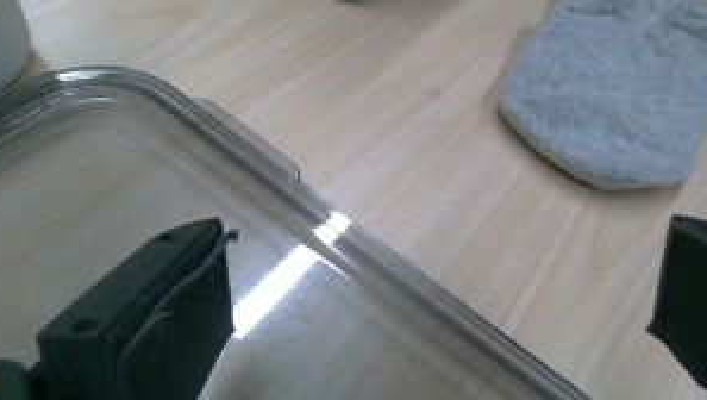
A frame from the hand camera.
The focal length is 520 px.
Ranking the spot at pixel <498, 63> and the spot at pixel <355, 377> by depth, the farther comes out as the spot at pixel <498, 63>.
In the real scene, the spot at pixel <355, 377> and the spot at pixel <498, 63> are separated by 135 mm, point to point.
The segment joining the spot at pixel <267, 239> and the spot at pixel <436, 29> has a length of 116 mm.
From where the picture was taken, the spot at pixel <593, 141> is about 183 mm away.
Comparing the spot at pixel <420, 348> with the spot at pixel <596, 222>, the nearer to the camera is the spot at pixel <420, 348>.
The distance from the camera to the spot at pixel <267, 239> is 144 mm.
